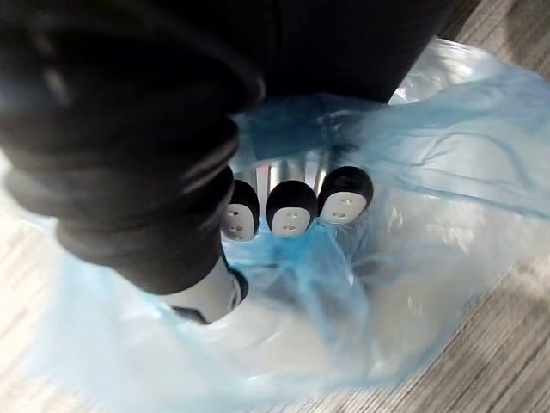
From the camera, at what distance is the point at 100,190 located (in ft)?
0.168

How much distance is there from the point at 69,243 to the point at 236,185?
5.5 centimetres

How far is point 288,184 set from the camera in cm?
11.1

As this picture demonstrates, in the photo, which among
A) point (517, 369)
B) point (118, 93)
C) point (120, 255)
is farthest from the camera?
point (517, 369)

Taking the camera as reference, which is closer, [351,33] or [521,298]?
[351,33]

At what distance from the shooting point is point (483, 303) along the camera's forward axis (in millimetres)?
266

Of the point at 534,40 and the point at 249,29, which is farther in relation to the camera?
the point at 534,40

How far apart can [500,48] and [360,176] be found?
1.582ft

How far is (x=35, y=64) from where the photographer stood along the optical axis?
3.6 cm

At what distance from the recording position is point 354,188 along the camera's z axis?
0.342 feet

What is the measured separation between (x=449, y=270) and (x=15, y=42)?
0.324 m

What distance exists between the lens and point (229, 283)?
4.31 inches

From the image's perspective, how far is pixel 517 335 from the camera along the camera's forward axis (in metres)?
0.248

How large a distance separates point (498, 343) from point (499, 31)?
0.464m

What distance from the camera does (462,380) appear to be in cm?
25.1

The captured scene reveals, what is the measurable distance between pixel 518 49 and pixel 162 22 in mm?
553

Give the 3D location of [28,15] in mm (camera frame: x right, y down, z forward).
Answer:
(-37, -32, 39)

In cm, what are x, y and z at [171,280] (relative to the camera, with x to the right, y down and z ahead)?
(-2.9, 1.9, 8.0)

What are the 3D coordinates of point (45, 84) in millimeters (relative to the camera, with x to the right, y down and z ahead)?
(-33, -20, 38)

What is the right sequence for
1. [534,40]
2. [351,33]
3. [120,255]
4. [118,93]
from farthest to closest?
[534,40]
[351,33]
[120,255]
[118,93]

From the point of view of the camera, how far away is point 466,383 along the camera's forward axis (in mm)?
250

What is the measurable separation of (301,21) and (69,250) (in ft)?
0.320

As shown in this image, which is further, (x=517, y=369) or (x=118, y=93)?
(x=517, y=369)
